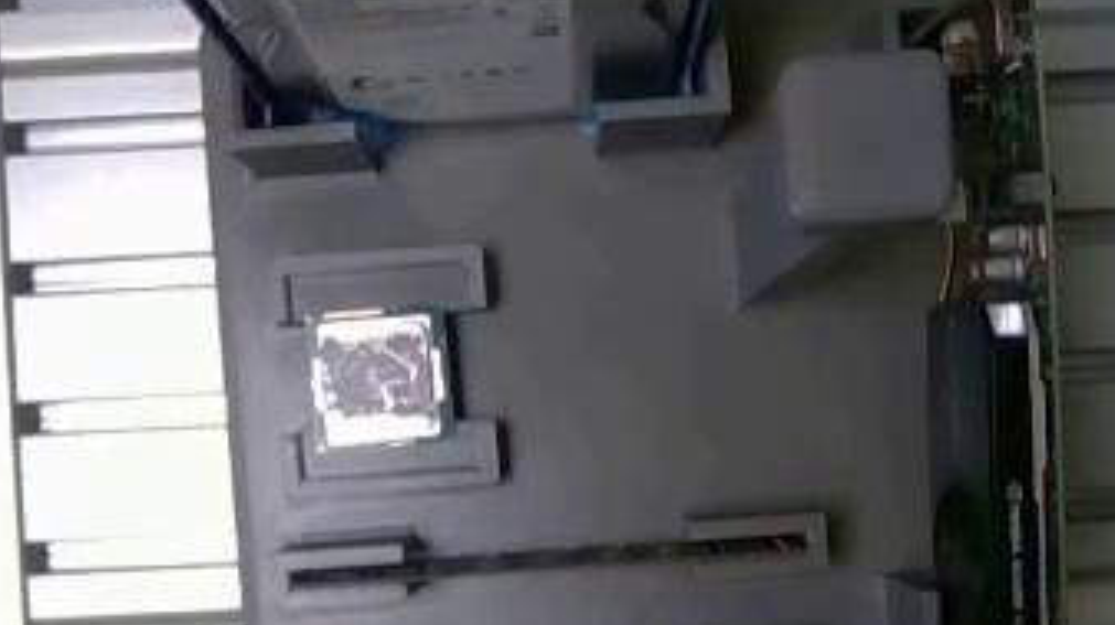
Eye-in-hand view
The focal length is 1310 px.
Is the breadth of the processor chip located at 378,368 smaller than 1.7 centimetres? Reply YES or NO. NO
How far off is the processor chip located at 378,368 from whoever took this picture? About 348 millimetres.
